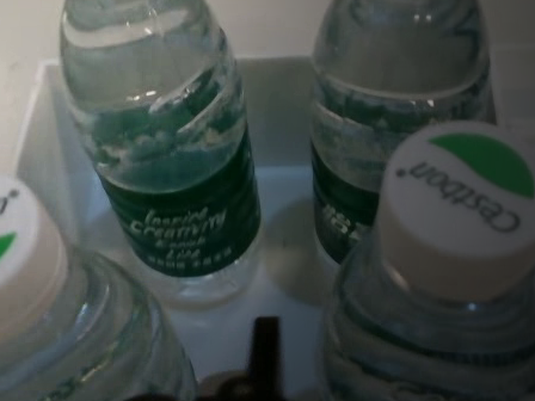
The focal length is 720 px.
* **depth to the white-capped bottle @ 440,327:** 15 cm
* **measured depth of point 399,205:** 13 cm
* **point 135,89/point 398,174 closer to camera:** point 398,174
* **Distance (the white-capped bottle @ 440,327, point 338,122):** 10 cm
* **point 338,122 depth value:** 23 cm
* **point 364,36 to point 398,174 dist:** 9 cm
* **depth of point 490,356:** 15 cm
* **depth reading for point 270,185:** 37 cm
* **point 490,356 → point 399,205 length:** 5 cm
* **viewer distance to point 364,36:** 21 cm
